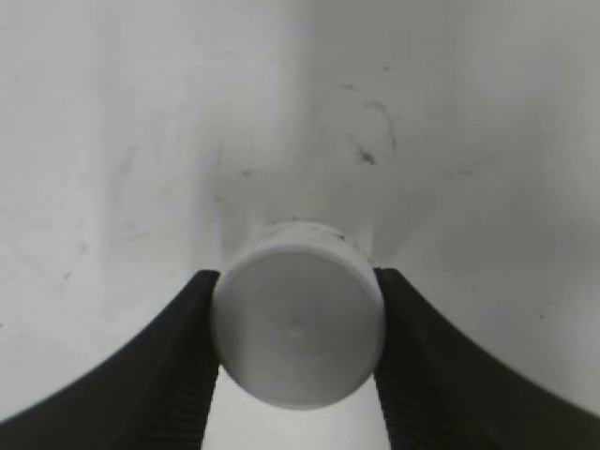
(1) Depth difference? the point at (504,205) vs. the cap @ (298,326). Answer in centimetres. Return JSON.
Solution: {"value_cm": 3.7}
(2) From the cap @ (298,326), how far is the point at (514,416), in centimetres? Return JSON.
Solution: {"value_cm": 4.3}
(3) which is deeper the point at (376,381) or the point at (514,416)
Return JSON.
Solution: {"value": "point at (376,381)"}
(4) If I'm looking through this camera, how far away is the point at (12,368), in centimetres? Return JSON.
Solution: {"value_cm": 15.3}
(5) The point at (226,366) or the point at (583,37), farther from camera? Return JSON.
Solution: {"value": "point at (583,37)"}
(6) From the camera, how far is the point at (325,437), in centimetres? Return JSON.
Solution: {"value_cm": 15.0}
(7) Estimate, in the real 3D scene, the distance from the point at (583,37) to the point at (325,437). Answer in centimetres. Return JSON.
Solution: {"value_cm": 13.8}
